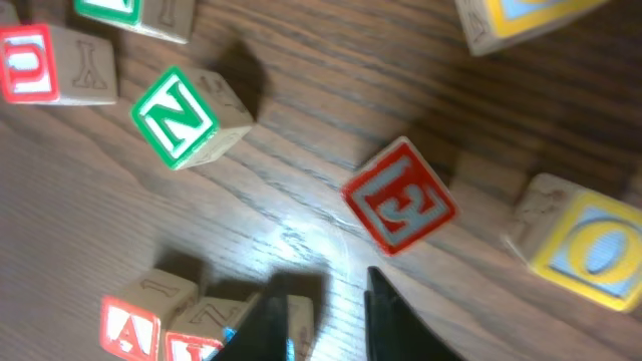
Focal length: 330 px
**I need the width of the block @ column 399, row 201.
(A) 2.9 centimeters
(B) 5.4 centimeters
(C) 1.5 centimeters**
(A) 2.9 centimeters

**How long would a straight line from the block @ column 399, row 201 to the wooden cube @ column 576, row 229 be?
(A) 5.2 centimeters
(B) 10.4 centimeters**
(A) 5.2 centimeters

